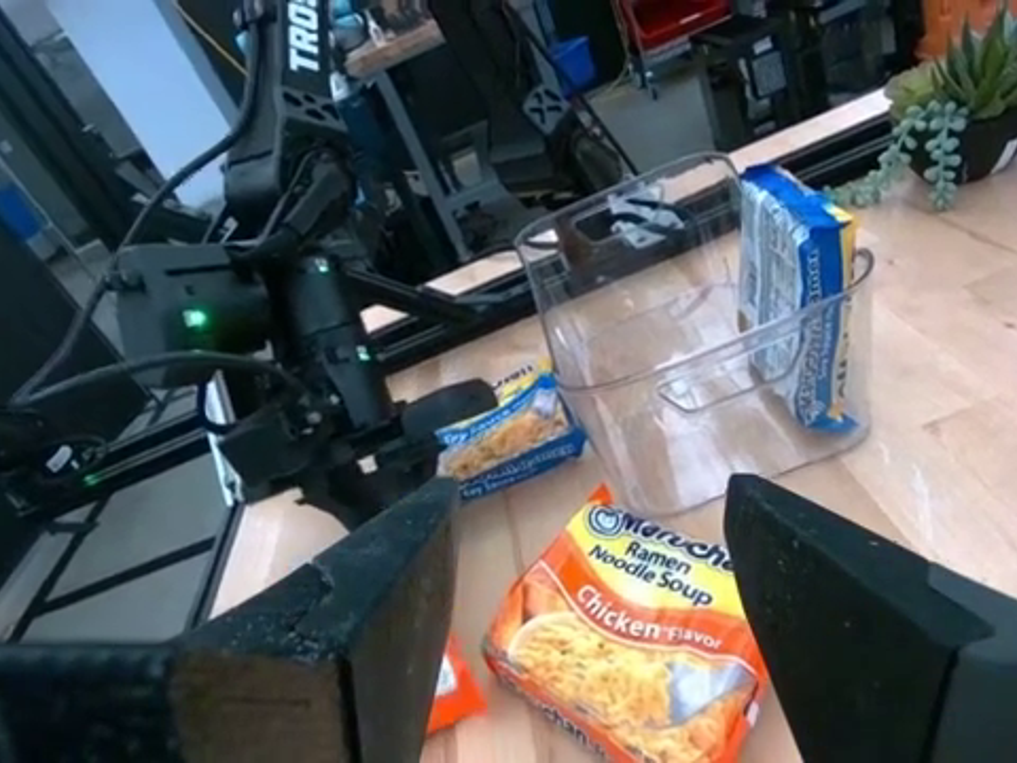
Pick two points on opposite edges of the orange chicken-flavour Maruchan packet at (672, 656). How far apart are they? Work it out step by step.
Real size ≈ 12.2 cm
Edge pixels: (519, 579), (758, 699)
Size in the image = √((758 - 519)² + (699 - 579)²) = 267 px
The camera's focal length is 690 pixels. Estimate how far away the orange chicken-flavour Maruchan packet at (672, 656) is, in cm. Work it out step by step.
Distance from the camera = focal length × real size / size in the image = 690 × 12.2 / 267 = 31.5 cm
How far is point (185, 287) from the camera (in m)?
0.36
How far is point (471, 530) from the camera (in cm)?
44.1
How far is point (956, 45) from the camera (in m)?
0.50
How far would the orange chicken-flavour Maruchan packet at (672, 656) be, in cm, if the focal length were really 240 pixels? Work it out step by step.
Distance from the camera = focal length × real size / size in the image = 240 × 12.2 / 267 = 11.0 cm
